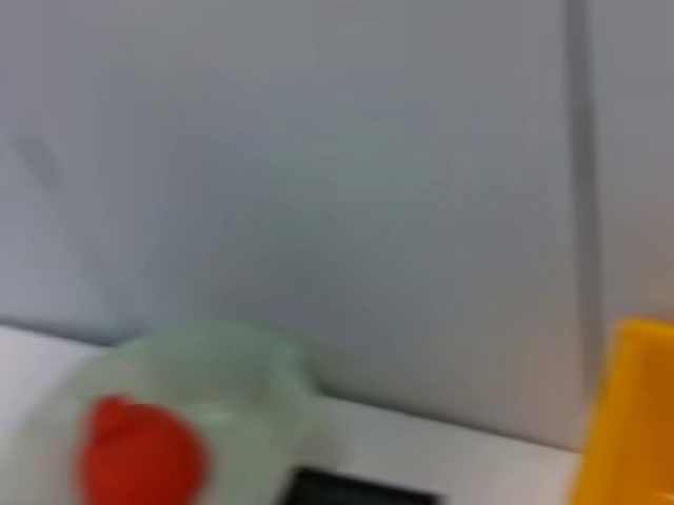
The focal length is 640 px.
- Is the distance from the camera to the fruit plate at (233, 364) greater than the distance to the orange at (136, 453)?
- yep
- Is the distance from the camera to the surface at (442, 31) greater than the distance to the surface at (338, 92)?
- nope
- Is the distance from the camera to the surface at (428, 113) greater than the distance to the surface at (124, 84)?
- nope
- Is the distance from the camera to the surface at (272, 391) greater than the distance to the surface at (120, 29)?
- yep
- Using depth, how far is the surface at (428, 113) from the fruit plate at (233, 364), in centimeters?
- about 25.6 centimeters
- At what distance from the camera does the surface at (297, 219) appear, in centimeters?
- about 40.8 centimeters
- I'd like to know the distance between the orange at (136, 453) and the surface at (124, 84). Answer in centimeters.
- about 23.1 centimeters
